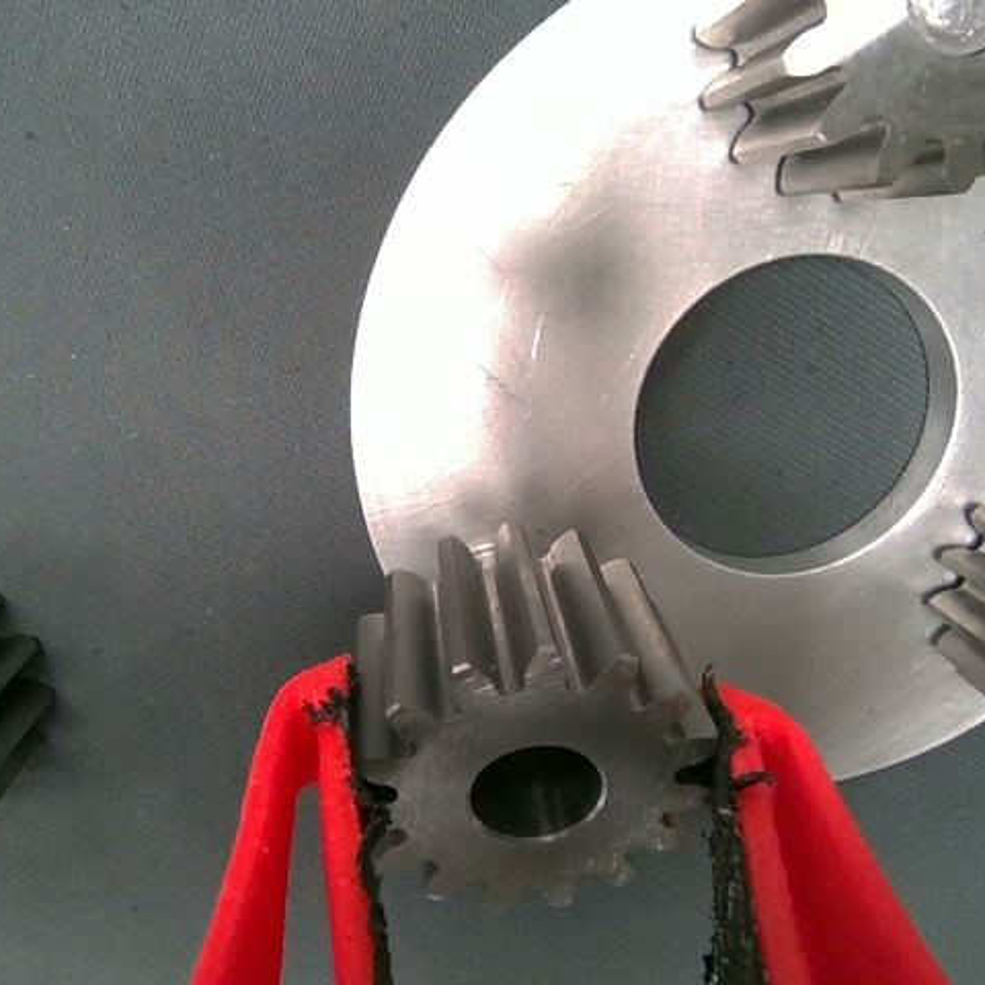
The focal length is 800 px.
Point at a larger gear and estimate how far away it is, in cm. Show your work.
Location: (530, 727)
Endpoints: (360, 715), (704, 715)
Apparent size = 704 - 360 = 344 px
Physical size ≈ 3.7 cm
Distance = focal length · physical size / apparent size = 800 · 3.7 / 344 = 8.6 cm
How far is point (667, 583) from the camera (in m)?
0.14
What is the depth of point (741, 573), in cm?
13.6
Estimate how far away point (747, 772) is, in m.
0.08
